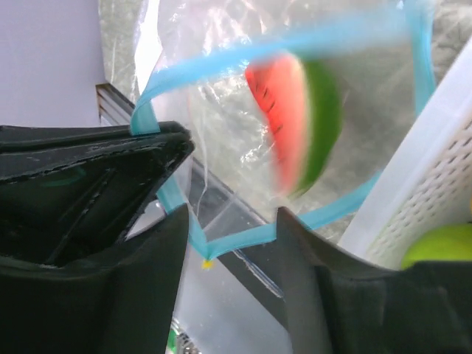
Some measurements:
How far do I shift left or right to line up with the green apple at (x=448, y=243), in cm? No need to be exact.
right 13
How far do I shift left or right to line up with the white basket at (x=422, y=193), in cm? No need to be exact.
right 9
